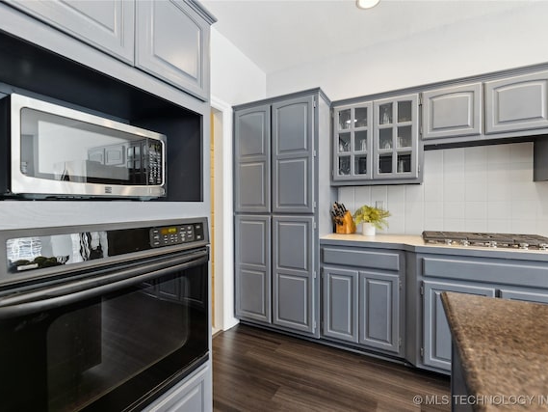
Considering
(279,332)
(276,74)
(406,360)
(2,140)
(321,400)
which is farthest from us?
(276,74)

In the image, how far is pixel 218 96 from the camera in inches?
100

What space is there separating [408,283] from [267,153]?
157 cm

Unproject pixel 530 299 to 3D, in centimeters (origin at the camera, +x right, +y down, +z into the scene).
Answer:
(156, 57, 164)

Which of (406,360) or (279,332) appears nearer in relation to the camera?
(406,360)

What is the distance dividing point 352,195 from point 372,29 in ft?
5.00

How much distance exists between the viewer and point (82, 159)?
0.91m

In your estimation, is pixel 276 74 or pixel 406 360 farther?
pixel 276 74

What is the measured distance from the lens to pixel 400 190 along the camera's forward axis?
8.52ft

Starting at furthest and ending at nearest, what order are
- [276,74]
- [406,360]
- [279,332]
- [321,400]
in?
[276,74] > [279,332] > [406,360] > [321,400]

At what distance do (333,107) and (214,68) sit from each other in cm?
115

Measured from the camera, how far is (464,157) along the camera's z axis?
7.66ft

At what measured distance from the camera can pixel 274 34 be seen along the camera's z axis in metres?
2.56

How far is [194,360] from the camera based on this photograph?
116 cm

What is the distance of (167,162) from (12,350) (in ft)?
2.89

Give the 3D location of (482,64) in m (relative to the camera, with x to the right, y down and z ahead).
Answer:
(1.79, -1.21, 2.31)

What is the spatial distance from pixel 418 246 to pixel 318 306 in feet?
3.14

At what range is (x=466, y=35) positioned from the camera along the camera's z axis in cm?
236

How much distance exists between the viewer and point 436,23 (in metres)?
2.41

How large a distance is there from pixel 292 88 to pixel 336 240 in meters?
1.90

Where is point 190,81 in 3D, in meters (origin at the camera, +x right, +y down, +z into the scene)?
(-0.36, -0.54, 1.20)

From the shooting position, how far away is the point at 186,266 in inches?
43.4
